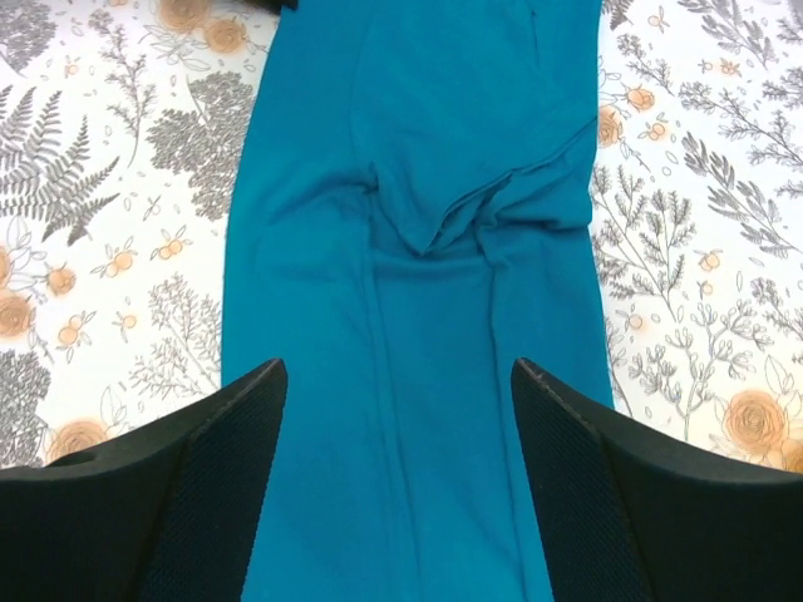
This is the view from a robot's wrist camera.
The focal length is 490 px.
quick one: in the image, would the teal fabric at (408, 247) go down or up to get to the floral cloth at (127, 94)?
Answer: up
The floral cloth at (127, 94) stays put; if you carried the teal fabric at (408, 247) there, would you move it right or left across the image?
Answer: left
